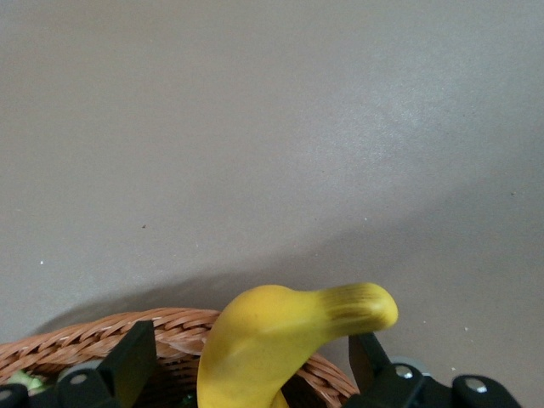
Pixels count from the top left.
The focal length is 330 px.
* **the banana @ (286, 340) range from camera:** 122 mm.
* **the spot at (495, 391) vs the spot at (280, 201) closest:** The spot at (495, 391).
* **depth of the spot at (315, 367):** 170 mm.
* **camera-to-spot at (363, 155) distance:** 242 mm.
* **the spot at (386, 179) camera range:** 240 mm.
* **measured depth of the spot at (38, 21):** 261 mm.
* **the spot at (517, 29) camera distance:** 243 mm.
